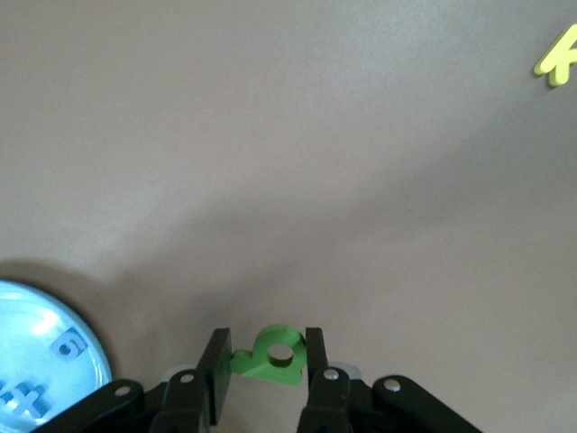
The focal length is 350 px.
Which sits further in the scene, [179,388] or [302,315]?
[302,315]

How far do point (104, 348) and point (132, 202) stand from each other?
0.142 meters

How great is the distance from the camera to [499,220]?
10.48 inches

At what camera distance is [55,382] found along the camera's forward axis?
321 mm

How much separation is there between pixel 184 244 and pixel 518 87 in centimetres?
27.9

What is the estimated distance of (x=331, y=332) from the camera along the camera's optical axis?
0.972 feet

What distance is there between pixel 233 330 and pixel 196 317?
33 millimetres

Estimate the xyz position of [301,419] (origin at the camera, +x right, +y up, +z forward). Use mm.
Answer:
(3, -51, 87)

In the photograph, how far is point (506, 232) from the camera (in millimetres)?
268

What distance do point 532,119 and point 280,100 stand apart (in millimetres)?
183

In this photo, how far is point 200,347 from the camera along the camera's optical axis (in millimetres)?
309

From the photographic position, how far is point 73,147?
0.278m

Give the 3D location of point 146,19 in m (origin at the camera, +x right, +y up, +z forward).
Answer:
(-0.105, 0.146, 0.253)

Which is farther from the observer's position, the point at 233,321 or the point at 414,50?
the point at 233,321

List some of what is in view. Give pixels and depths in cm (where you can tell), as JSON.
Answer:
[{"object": "yellow letter", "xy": [556, 59], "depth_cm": 23.3}, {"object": "green letter", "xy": [276, 357]}]

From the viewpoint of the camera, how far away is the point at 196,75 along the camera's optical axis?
0.851ft

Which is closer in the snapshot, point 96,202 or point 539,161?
point 539,161

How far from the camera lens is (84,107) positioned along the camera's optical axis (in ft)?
0.888
